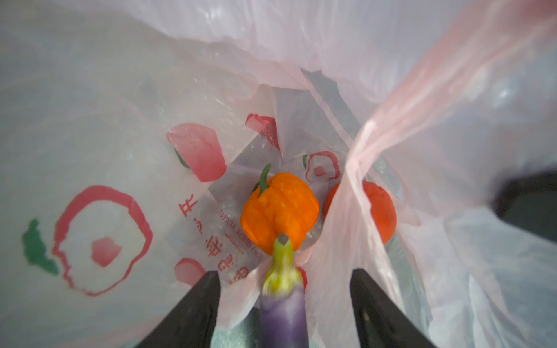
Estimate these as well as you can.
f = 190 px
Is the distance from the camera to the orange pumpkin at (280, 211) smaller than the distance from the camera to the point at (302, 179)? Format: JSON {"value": true}
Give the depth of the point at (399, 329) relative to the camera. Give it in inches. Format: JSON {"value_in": 2.4}
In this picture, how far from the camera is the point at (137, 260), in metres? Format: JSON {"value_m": 0.167}
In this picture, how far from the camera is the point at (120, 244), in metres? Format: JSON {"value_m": 0.165}
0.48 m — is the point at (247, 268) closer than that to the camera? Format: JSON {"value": true}
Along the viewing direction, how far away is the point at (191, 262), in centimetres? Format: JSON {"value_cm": 18.1}
